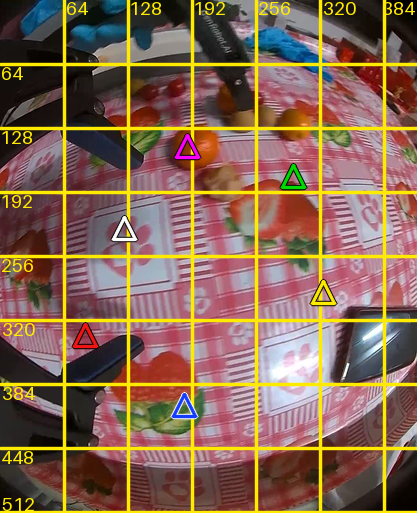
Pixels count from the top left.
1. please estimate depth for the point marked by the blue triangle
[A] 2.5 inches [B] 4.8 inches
B
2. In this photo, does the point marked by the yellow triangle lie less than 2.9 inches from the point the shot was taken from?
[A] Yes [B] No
B
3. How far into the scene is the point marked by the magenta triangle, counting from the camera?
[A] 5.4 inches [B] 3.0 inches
A
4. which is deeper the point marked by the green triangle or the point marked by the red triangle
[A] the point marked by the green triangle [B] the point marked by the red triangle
A
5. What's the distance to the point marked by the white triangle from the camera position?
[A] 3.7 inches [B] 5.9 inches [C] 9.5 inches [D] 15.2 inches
B
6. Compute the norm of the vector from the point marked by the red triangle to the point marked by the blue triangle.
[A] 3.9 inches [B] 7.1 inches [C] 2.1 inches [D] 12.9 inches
A
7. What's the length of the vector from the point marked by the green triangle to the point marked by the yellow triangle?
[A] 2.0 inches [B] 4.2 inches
B
